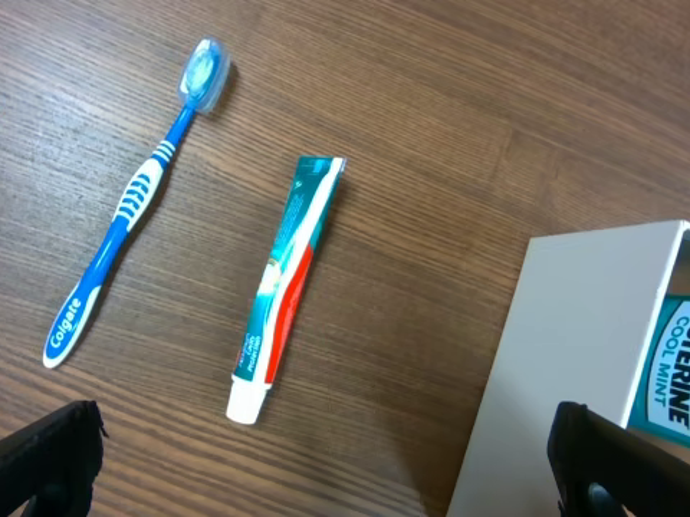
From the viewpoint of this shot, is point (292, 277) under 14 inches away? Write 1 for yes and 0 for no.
1
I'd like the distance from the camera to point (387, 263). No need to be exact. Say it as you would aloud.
eleven inches
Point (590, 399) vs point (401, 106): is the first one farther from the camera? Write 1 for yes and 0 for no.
0
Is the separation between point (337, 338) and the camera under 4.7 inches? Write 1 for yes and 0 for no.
0
